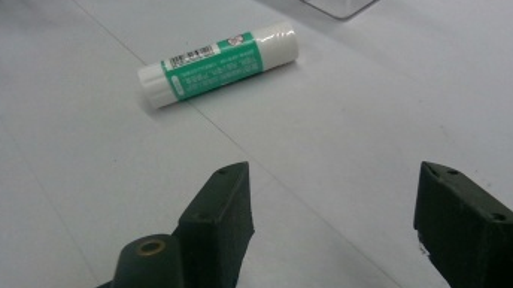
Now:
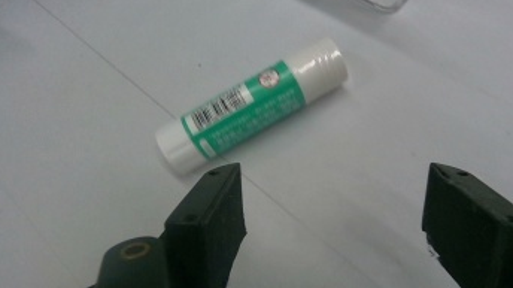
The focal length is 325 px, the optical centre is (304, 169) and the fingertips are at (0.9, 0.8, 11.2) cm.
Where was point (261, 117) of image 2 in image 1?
[225, 67]
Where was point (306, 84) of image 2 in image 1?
[265, 51]
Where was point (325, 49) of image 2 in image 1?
[283, 28]
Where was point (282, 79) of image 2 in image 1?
[246, 42]
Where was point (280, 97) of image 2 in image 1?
[242, 54]
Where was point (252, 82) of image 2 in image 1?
[222, 42]
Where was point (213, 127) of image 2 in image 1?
[185, 67]
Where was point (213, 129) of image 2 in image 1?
[185, 68]
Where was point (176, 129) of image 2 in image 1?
[155, 66]
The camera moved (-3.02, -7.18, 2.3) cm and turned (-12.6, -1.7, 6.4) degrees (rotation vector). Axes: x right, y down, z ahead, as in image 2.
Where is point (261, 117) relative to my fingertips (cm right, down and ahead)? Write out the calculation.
In image 1: (225, 67)
Lens distortion: small
With the camera's turn undone = (225, 67) rotated by (12.6, 1.7, -6.4) degrees = (212, -7)
Disparity in y = -7 - 117 = -124 px
Pixels from centre = -7 - 169 = -176 px
Depth = (focal length * move down - pixels from centre * move ahead) / disparity = (325 * (-7.18) - (-176) * 2.3) / (-124) = (-2333.5 - (-404.8)) / (-124) = -1928.7 / (-124) = 15.6 cm
Right of the camera = (x - centre x) * depth / focal length = (261 - 304) * 15.6 / 325 = -2.1 cm
Down from the camera = (y - centre y) * depth / focal length = (117 - 169) * 15.6 / 325 = -2.5 cm
Offset = (right, down, depth) - fingertips = (-2.1, -2.5, 15.6) - (0.9, 0.8, 11.2) = (-3.0, -3.3, 4.4) cm
Between the fingers? no
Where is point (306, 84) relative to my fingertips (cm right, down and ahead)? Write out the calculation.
In image 1: (265, 51)
Lens distortion: small
With the camera's turn undone = (265, 51) rotated by (12.6, 1.7, -6.4) degrees = (252, -32)
Disparity in y = -32 - 84 = -116 px
Pixels from centre = -32 - 169 = -201 px
Depth = (focal length * move down - pixels from centre * move ahead) / disparity = (325 * (-7.18) - (-201) * 2.3) / (-116) = (-2333.5 - (-462.3)) / (-116) = -1871.2 / (-116) = 16.1 cm
Right of the camera = (x - centre x) * depth / focal length = (306 - 304) * 16.1 / 325 = 0.1 cm
Down from the camera = (y - centre y) * depth / focal length = (84 - 169) * 16.1 / 325 = -4.2 cm
Offset = (right, down, depth) - fingertips = (0.1, -4.2, 16.1) - (0.9, 0.8, 11.2) = (-0.8, -5.0, 4.9) cm
Between the fingers? no
